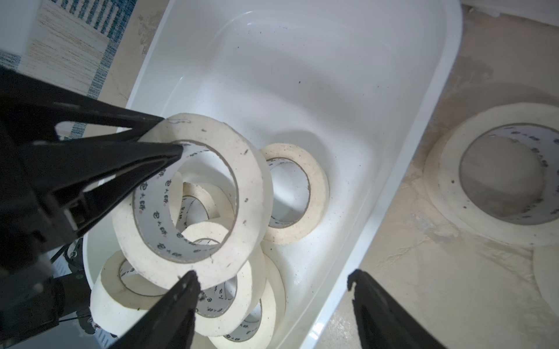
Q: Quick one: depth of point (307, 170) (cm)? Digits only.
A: 23.0
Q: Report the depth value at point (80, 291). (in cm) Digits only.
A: 35.2
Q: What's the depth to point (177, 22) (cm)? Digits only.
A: 26.8
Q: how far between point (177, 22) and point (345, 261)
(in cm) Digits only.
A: 34.1
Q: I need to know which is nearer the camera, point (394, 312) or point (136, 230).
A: point (394, 312)
